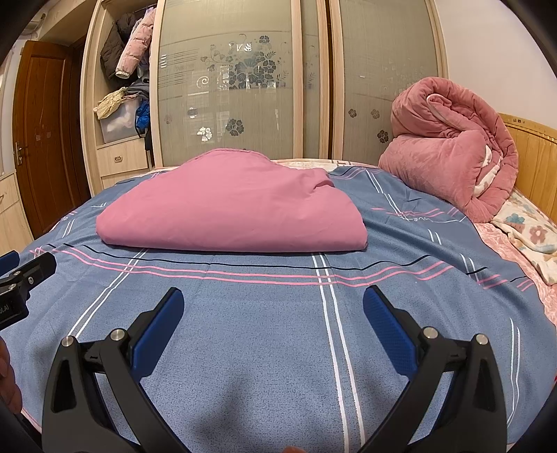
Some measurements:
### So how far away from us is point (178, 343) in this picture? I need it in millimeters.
I'd say 186 millimeters.

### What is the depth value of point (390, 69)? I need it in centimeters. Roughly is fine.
Roughly 84 centimeters.

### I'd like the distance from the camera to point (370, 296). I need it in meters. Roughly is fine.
It's roughly 0.10 meters from the lens.

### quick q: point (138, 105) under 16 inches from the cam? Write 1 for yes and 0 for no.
0

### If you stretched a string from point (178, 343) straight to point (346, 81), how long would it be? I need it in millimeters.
roughly 1236 millimeters

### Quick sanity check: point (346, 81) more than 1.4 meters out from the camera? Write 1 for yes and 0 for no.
0

